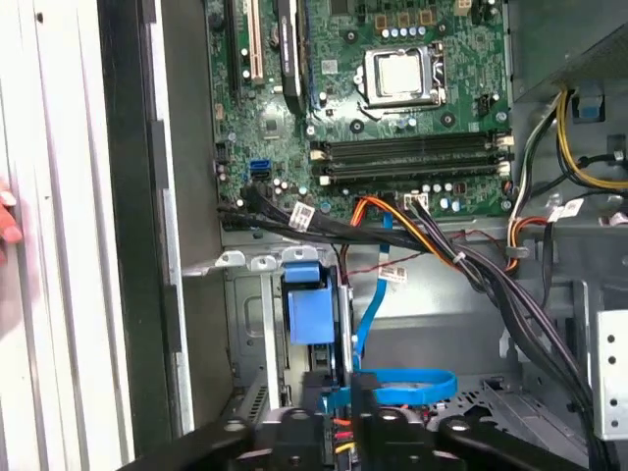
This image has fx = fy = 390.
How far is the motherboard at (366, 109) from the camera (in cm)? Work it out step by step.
True size: about 24.5 cm
Endpoints: (213, 109), (507, 109)
Size in the image = 507 - 213 = 294 px
Depth = focal length * true size / size in the image = 390 * 24.5 / 294 = 32.5 cm
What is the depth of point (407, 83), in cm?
31.7
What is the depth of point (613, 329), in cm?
17.8
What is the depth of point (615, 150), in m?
0.324
